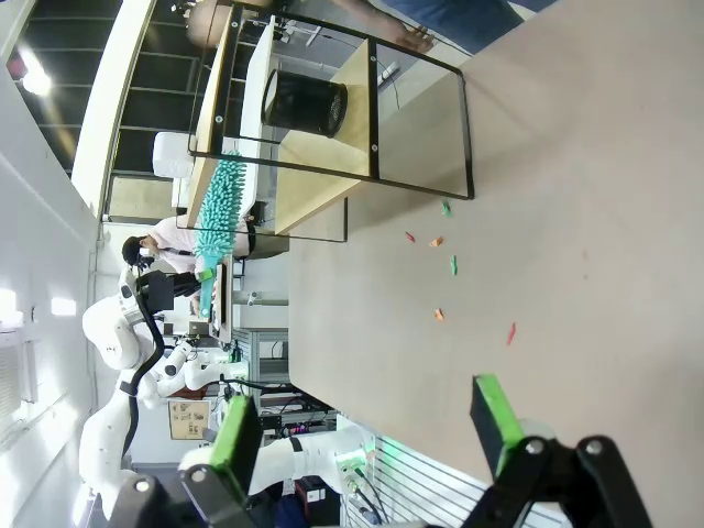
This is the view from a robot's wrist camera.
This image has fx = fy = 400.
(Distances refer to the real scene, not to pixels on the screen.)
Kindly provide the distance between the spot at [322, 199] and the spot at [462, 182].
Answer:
Approximately 19.9 centimeters.
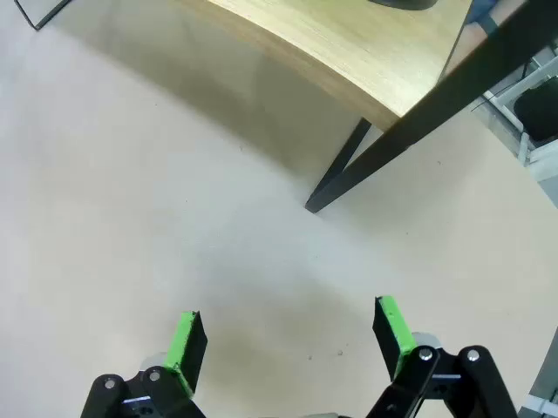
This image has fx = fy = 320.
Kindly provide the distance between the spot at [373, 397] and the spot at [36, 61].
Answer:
Approximately 50.1 centimeters.
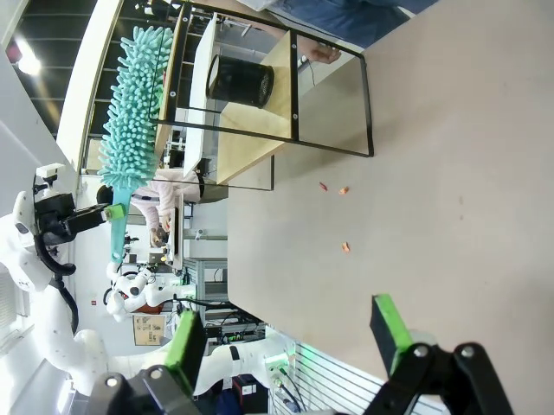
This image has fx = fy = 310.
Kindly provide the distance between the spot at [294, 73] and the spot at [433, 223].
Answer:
Approximately 30.2 centimeters.
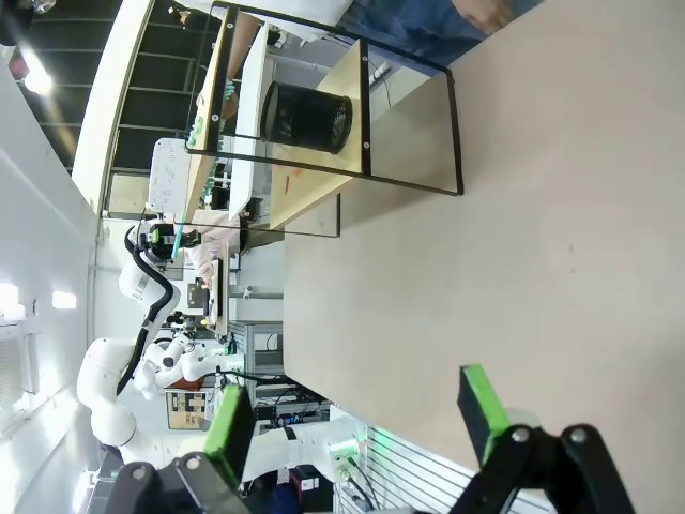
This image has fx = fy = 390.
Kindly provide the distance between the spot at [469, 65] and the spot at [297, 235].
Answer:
Approximately 73.4 centimeters.
